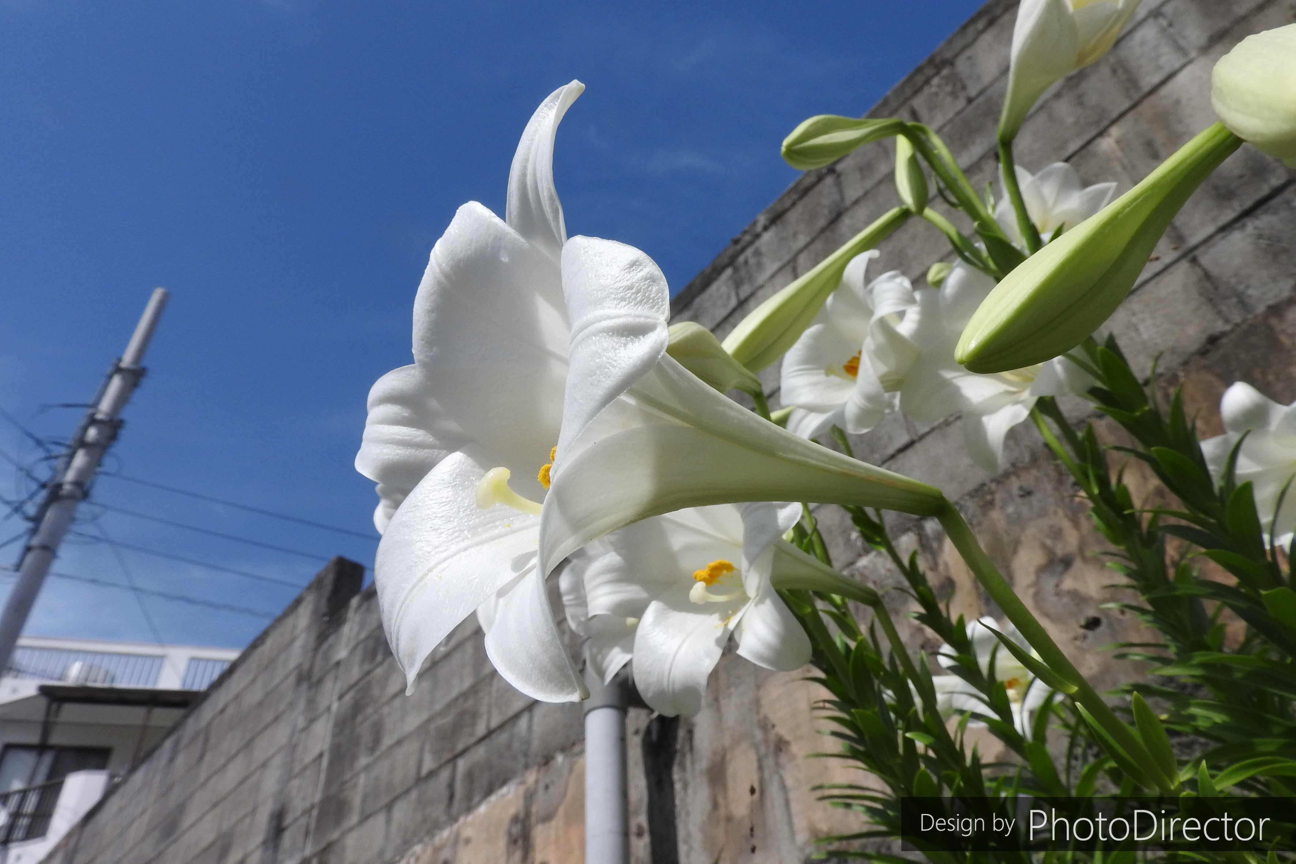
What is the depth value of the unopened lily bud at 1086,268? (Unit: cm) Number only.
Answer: 29.9
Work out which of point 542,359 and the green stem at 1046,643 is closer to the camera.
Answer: green stem at 1046,643
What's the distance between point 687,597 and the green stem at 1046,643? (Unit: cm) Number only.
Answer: 19.4
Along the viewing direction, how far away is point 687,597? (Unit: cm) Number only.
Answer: 50.6
